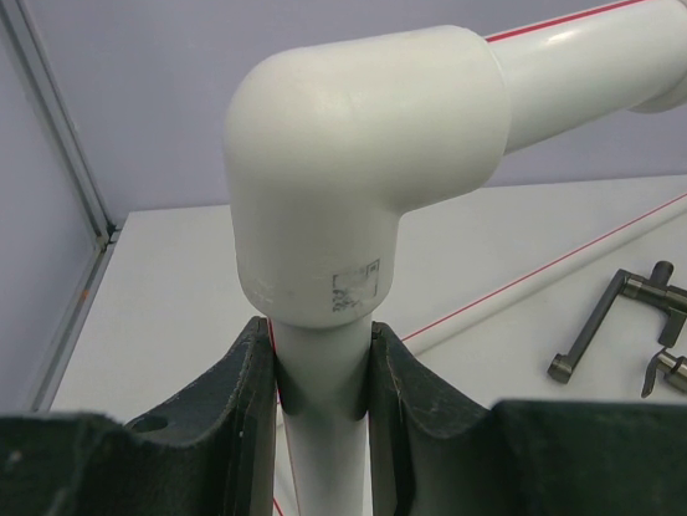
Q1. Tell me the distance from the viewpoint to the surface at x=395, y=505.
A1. 3.0 in

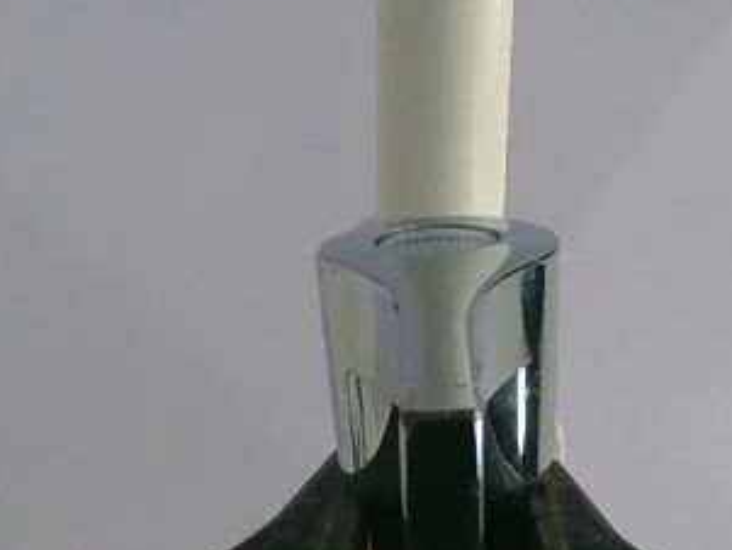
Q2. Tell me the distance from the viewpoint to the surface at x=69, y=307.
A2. 23.7 in

